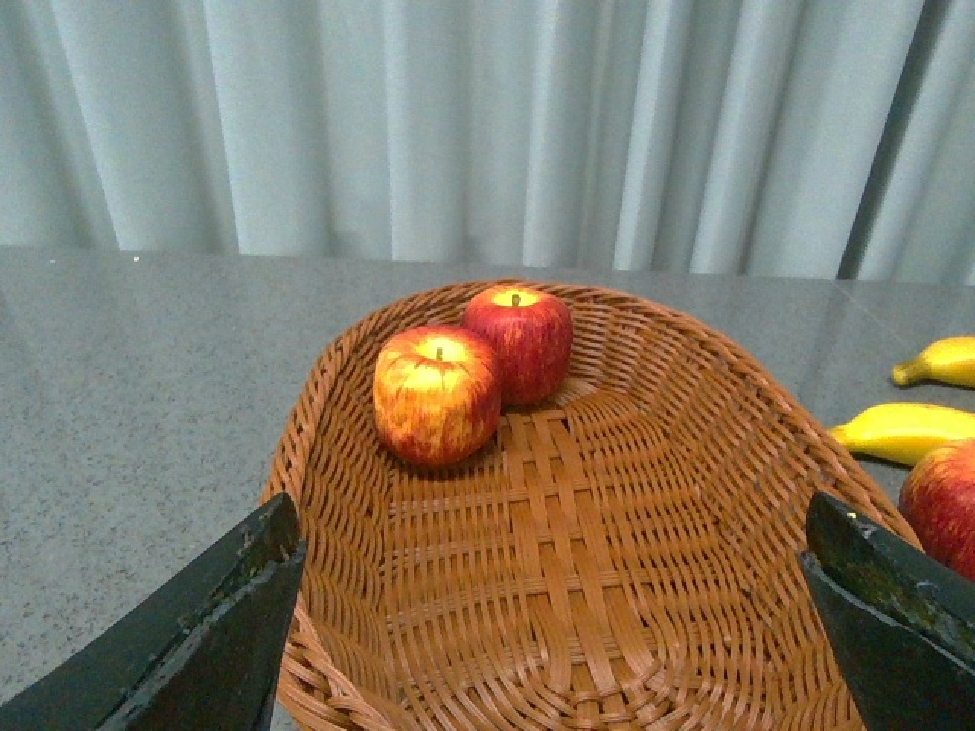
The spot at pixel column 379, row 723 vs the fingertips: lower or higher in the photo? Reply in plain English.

The spot at pixel column 379, row 723 is lower in the photo.

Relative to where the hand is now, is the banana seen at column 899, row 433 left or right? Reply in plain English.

My answer: right.

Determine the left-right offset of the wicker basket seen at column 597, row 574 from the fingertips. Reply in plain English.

4.0 centimeters right, roughly.

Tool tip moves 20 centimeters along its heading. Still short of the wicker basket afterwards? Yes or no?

No.

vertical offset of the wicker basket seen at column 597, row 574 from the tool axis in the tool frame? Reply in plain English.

Shift 14.1 centimeters down.

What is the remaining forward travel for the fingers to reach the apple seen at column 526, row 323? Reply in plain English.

Around 23.2 centimeters forward.

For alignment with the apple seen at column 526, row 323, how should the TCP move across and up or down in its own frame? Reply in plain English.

It's 1.3 centimeters right and 7.6 centimeters down.

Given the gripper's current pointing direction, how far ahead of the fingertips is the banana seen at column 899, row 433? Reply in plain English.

The banana seen at column 899, row 433: 21.1 centimeters.

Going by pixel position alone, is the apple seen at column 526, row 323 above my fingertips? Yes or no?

Yes.

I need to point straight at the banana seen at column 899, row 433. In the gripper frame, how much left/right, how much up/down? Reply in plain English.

You'd move 23.3 centimeters right and 13.7 centimeters down.

